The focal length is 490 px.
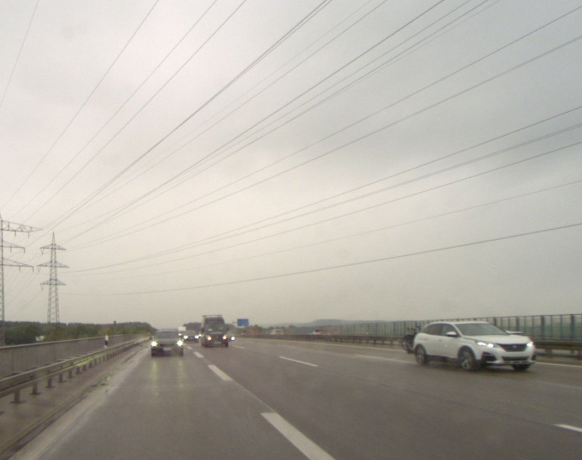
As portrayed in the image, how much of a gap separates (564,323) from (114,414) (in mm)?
48987

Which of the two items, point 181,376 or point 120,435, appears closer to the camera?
point 120,435

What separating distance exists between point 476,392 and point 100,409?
27.0 feet

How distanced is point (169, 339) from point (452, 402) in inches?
762

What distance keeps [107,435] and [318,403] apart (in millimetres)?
4567

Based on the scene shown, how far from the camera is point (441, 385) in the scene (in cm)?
1306

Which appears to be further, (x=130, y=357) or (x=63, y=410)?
(x=130, y=357)

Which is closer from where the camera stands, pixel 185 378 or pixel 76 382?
pixel 76 382

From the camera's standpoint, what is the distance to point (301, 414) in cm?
860

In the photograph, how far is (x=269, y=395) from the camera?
36.2ft

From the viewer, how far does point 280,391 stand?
38.6 ft

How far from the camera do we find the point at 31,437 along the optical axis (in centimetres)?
639

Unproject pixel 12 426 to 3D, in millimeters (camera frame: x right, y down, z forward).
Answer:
(-4439, 3056, 6769)

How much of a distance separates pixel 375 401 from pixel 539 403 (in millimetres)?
2860

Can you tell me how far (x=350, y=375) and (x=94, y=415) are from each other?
889 cm

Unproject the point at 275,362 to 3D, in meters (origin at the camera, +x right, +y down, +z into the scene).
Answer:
(-0.70, 5.47, 20.59)

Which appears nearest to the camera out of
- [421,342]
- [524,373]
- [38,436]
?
[38,436]

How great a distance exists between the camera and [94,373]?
15.6m

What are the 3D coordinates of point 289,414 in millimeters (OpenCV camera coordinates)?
(-29, 3231, 8630)

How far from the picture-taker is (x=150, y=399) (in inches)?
428

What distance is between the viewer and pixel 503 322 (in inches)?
2248

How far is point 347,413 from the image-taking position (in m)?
9.02

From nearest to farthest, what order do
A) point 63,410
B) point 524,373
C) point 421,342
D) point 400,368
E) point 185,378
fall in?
point 63,410 → point 185,378 → point 524,373 → point 400,368 → point 421,342
